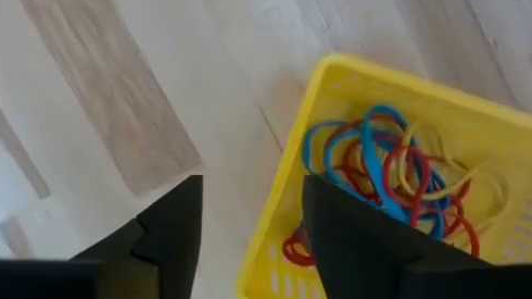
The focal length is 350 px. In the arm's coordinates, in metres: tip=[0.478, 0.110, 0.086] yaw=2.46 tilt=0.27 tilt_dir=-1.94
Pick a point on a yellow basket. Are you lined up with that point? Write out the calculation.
Yellow basket: pixel (488, 132)
Spot straight below the gripper: (252, 143)
Offset right in the picture ≈ 0.120 m
Offset up in the picture ≈ 0.010 m
Picture right, in the arm's axes = (cos(yaw), sin(yaw)) = (cos(2.46), sin(2.46)) = (-0.777, 0.630)
Picture up, in the arm's axes = (-sin(yaw), cos(yaw)) = (-0.630, -0.777)
Move = offset right · picture right + offset up · picture up = 0.120 · (-0.777, 0.630) + 0.010 · (-0.630, -0.777) = (-0.100, 0.068) m
Target = tip + move = (0.478, 0.110) + (-0.100, 0.068) = (0.378, 0.178) m
Distance to move = √((-0.100)² + 0.068²) = 0.121 m
Lined up (within 0.02 m)? 0.121 ≥ 0.02, so no
